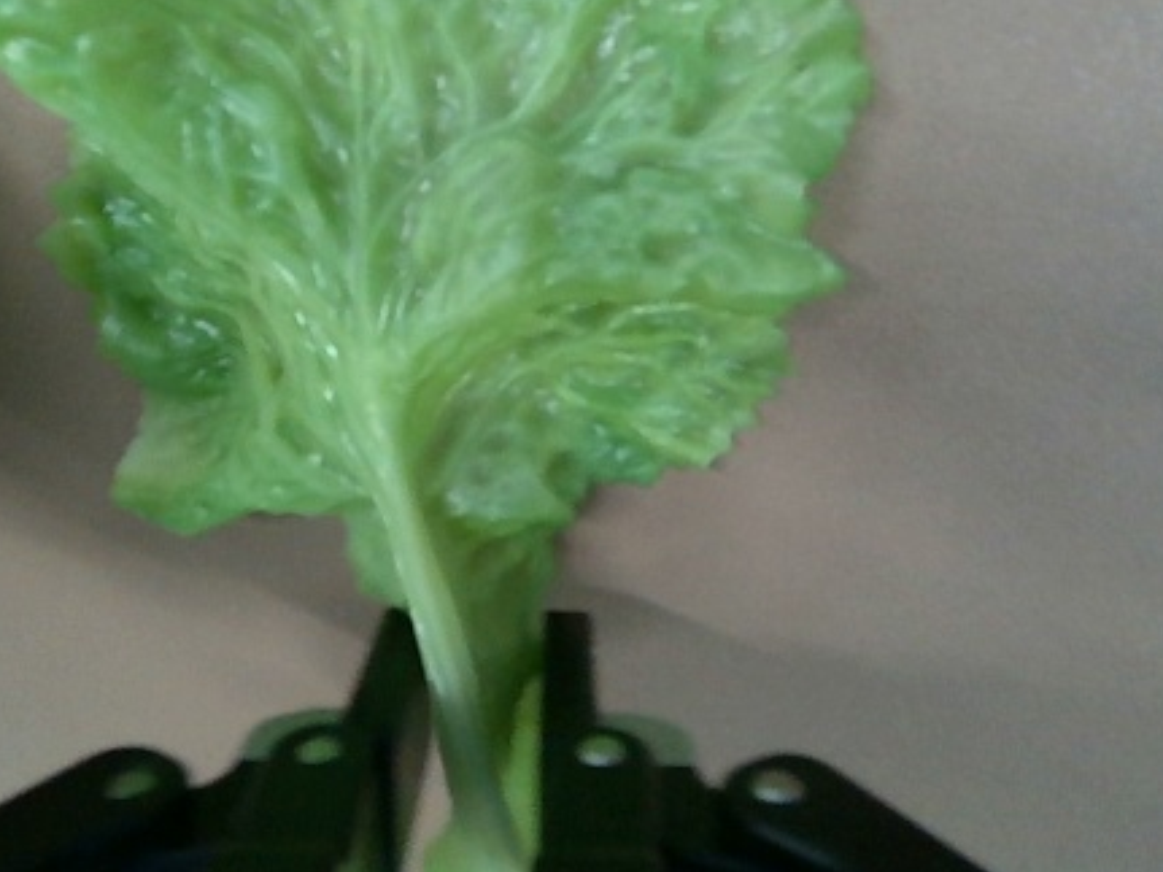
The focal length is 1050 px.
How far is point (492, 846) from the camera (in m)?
0.135
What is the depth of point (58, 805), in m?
0.106
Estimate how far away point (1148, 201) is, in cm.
13.6
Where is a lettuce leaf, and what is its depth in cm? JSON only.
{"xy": [416, 160], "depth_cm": 12.8}
